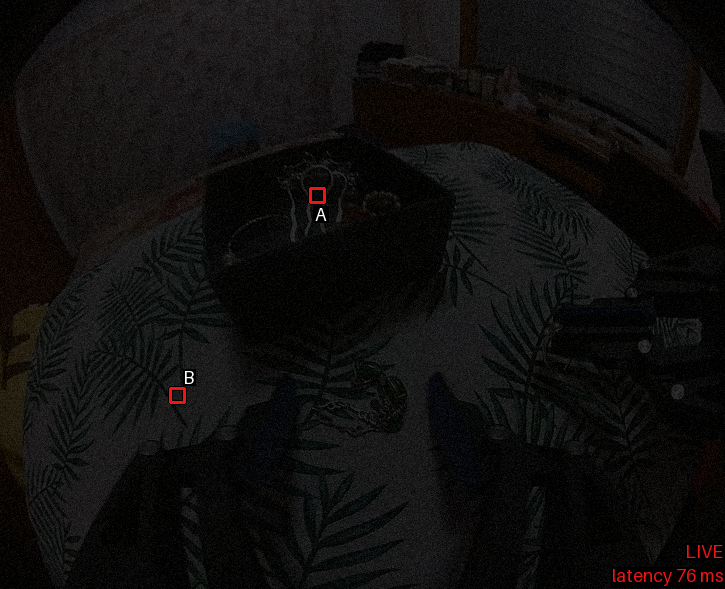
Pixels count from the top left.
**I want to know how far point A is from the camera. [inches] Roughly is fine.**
8 inches.

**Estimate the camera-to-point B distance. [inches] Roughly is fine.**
5 inches.

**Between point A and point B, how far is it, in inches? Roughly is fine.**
7 inches.

